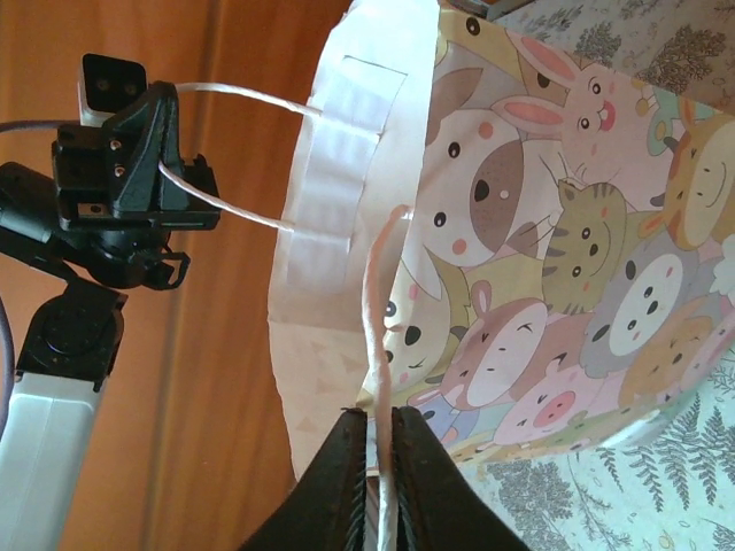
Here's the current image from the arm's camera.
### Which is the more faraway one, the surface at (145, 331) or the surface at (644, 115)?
the surface at (145, 331)

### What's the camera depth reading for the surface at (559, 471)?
39.3 cm

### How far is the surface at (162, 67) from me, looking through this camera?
52.5 cm

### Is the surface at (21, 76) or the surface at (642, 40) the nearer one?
the surface at (642, 40)

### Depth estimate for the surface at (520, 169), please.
15.3 cm

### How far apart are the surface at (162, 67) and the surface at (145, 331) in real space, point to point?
32.7 cm

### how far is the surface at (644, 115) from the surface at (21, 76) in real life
59.3 cm

